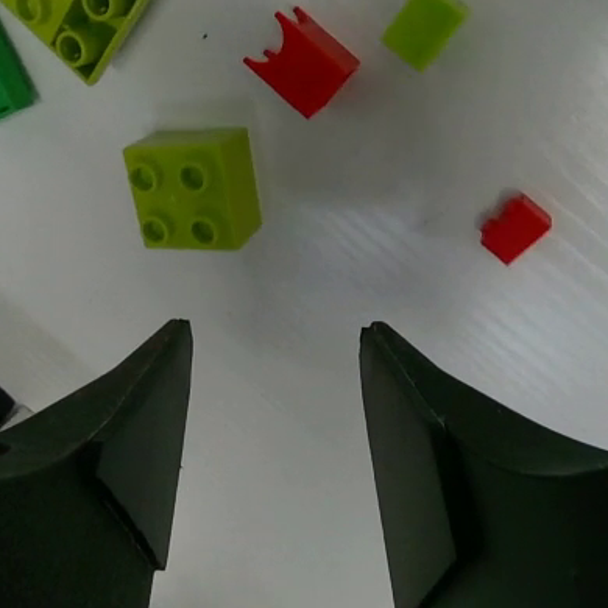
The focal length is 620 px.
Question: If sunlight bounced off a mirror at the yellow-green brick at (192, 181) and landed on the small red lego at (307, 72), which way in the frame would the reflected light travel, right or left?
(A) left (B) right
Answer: B

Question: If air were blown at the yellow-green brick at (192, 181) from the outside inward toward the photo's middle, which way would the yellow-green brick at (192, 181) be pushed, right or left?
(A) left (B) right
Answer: B

